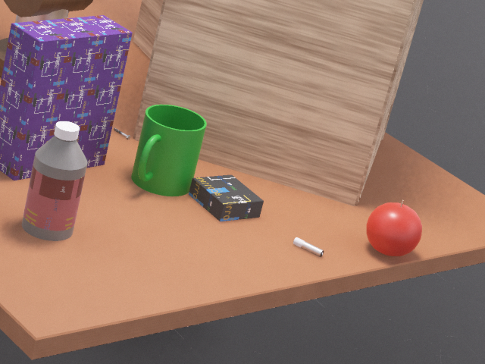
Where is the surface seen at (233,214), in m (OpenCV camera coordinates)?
(-0.013, 0.045, 2.160)

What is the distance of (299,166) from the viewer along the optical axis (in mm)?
2298

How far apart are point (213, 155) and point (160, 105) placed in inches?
5.83

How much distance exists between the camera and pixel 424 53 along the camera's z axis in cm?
502.8

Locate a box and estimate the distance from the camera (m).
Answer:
(60,87), 2.100 m

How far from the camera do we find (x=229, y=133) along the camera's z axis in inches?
90.62

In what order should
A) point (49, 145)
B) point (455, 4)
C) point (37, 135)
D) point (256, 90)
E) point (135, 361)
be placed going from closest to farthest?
point (49, 145)
point (37, 135)
point (256, 90)
point (135, 361)
point (455, 4)

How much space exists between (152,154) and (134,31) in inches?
25.63

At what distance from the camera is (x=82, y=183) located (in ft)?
6.498

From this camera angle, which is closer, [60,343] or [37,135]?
[60,343]

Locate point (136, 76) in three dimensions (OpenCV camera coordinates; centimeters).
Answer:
(-17.6, -17.4, 257.3)

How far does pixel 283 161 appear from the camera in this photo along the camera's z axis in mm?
2301

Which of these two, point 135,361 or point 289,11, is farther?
point 135,361

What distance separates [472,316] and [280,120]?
4.225ft

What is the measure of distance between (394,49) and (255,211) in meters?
0.302

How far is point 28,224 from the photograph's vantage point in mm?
1989

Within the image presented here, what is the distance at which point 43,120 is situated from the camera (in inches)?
82.90

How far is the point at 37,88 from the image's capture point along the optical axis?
2071 mm

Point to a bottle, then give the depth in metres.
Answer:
(55, 186), 1.955 metres
